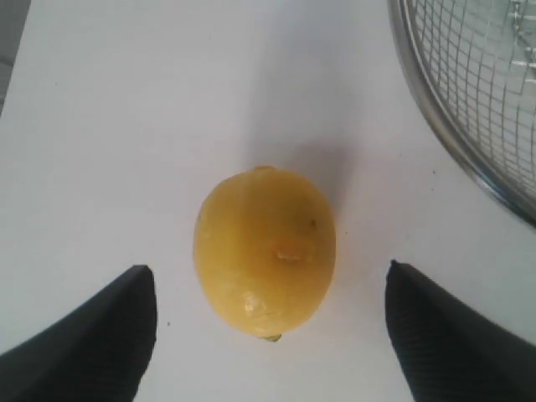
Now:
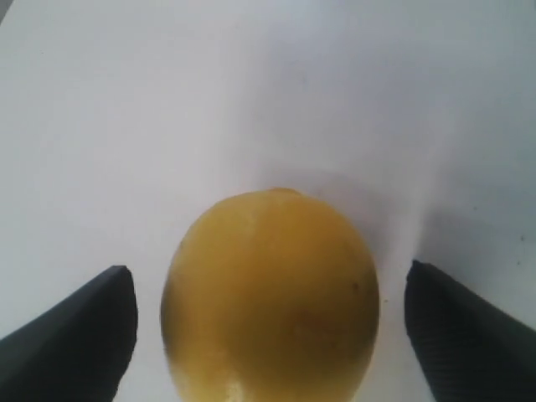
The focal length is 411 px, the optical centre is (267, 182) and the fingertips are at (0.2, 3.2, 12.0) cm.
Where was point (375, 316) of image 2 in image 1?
[332, 245]
